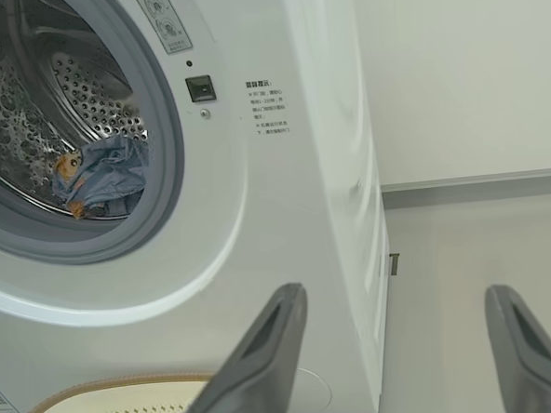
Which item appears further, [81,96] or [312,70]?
[81,96]

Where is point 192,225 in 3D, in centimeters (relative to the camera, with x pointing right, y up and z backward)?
(-8.2, -2.1, -48.8)

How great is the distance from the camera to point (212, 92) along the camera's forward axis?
1.372 ft

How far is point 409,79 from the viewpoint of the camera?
916 mm

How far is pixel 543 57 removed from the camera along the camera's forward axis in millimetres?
842

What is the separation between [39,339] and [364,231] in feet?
1.359

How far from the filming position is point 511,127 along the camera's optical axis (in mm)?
916

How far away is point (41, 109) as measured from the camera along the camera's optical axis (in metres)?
0.813

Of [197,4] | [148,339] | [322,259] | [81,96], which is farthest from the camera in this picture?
[81,96]

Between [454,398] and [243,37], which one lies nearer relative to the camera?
[243,37]

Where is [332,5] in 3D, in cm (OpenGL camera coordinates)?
(6.5, 22.4, -52.9)

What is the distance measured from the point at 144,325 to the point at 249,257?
0.164 metres

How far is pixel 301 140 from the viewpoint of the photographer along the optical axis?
40.2 cm

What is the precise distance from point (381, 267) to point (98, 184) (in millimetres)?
416

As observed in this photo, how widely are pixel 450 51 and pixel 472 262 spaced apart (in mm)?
419

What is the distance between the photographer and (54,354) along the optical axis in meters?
0.600

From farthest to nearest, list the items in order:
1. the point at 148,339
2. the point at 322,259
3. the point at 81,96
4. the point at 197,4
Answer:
the point at 81,96 > the point at 148,339 > the point at 322,259 > the point at 197,4

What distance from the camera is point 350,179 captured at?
0.529 m

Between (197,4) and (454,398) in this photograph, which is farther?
(454,398)

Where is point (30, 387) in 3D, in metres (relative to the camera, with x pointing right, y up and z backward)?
(-0.317, -0.238, -0.643)

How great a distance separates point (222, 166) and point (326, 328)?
0.204 meters

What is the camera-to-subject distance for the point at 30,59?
0.801 metres

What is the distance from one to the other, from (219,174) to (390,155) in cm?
62.4
